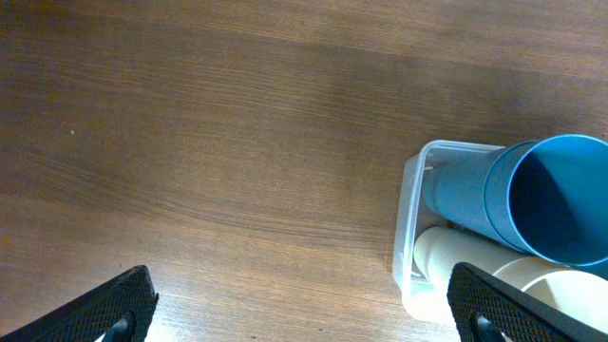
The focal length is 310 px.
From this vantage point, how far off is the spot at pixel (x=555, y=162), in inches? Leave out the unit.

9.4

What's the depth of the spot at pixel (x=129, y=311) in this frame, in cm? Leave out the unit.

8.2

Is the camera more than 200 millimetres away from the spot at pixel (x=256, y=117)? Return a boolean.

True

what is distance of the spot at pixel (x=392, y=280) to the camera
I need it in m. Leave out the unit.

0.409

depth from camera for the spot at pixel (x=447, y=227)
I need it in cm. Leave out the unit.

38.9

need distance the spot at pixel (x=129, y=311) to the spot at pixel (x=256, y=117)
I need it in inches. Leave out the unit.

14.2

